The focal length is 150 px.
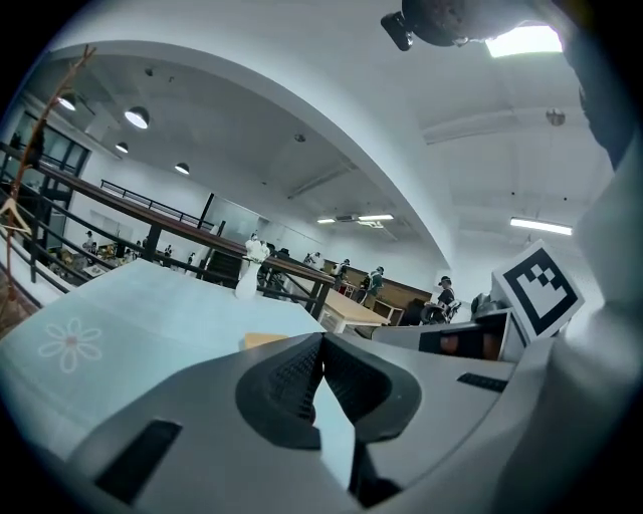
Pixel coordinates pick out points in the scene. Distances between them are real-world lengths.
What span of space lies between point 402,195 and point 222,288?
1.89 meters

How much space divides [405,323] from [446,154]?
4.03 meters

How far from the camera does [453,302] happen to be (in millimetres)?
2201

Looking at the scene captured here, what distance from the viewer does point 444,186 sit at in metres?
2.26

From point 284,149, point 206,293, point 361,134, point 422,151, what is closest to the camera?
point 206,293

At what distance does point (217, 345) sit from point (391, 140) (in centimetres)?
217.8

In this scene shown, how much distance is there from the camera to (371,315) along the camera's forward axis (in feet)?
5.12

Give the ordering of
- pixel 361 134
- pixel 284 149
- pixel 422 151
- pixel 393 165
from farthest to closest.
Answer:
pixel 284 149
pixel 422 151
pixel 393 165
pixel 361 134

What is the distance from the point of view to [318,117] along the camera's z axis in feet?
3.11

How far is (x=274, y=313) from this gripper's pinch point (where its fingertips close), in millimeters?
691

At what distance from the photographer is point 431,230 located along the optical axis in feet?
6.80

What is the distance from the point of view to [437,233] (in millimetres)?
2249

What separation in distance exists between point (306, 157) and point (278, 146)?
782 mm

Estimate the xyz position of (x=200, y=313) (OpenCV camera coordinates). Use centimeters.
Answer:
(-41.9, 19.3, 43.4)

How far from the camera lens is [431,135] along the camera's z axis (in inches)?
61.62

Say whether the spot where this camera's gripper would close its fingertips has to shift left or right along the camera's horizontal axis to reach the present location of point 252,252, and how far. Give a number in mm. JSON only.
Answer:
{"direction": "left", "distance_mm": 325}

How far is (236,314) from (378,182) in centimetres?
172.7

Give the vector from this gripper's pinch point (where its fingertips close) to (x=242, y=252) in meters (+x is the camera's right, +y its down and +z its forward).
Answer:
(-0.472, -0.092, 0.742)

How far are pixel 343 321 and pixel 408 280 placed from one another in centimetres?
381.9

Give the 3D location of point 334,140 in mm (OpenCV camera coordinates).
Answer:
(124, -1059, 1142)

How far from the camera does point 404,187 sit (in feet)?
5.05

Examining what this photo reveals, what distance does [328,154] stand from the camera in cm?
309.9

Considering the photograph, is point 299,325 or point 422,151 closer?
point 299,325

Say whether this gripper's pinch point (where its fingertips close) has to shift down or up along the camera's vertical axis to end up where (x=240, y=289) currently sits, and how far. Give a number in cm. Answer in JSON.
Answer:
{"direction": "down", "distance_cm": 10.0}

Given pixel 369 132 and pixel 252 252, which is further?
pixel 369 132

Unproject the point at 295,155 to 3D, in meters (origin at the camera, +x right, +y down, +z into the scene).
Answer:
(-0.627, -2.701, 3.461)
